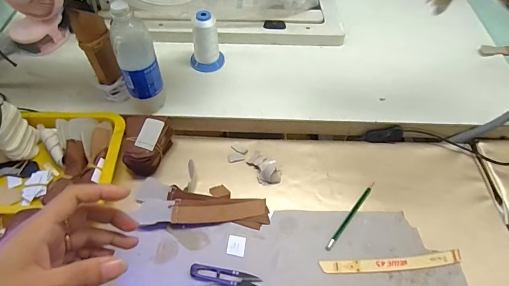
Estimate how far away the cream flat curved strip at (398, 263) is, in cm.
48.5
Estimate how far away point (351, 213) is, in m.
0.52
